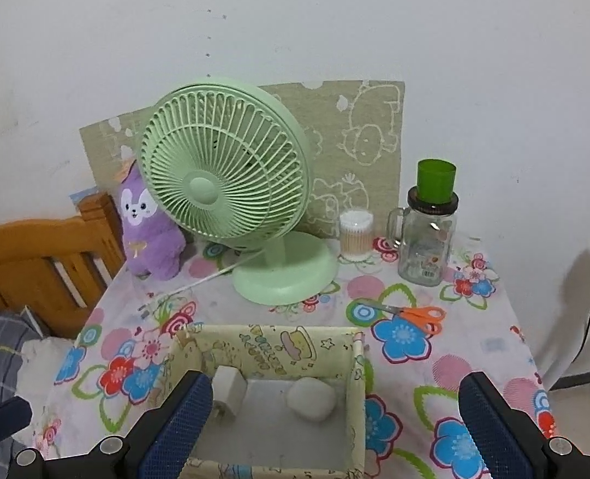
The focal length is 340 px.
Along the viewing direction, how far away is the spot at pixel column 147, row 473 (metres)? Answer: 0.061 metres.
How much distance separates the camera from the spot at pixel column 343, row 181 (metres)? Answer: 0.566 metres.
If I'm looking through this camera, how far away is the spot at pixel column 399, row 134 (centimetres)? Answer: 50.7 centimetres.
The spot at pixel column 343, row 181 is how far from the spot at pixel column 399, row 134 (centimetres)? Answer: 12.7 centimetres.
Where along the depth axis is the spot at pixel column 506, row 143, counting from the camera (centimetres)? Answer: 47.9 centimetres.
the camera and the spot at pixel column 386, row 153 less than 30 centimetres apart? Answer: Nope.
